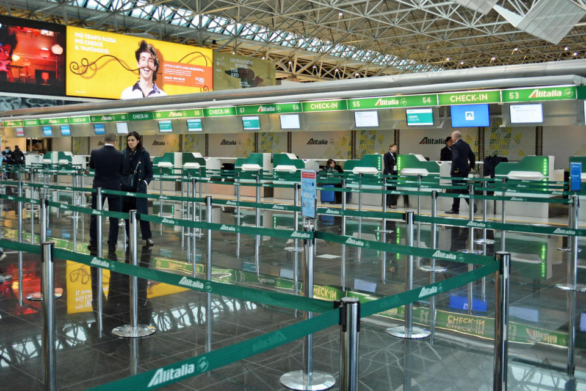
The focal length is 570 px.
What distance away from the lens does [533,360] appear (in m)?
3.98

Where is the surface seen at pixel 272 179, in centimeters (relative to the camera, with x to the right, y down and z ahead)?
(-52, -41, 1448)

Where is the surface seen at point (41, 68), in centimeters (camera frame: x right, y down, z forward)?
(-836, -423, 1895)

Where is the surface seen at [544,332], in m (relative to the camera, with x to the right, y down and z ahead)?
(2.03, 1.11, 4.61)

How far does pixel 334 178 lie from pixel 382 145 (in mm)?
5754

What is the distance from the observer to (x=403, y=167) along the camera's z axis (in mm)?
14539

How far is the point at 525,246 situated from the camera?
29.9 ft

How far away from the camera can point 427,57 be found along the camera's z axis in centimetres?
3688

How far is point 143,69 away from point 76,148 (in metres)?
9.63

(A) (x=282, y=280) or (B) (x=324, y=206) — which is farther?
(B) (x=324, y=206)

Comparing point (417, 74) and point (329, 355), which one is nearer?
point (329, 355)

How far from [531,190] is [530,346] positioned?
574 cm

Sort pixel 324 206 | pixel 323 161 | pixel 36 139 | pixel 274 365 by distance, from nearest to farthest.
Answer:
pixel 274 365 → pixel 324 206 → pixel 323 161 → pixel 36 139

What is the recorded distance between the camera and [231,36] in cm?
3005

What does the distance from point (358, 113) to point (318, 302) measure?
43.8ft

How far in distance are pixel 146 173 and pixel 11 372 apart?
518 centimetres

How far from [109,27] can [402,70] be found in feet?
65.0

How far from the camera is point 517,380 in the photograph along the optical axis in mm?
3648

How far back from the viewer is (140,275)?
123 inches

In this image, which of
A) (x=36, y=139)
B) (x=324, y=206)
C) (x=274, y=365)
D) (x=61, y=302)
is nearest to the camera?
(x=274, y=365)

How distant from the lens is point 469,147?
12.4 metres

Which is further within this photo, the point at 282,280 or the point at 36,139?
the point at 36,139

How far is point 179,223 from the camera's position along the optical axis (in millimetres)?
5223
